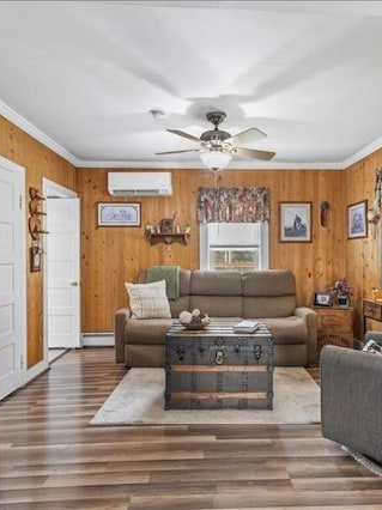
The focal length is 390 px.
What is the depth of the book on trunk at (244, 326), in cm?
345.9
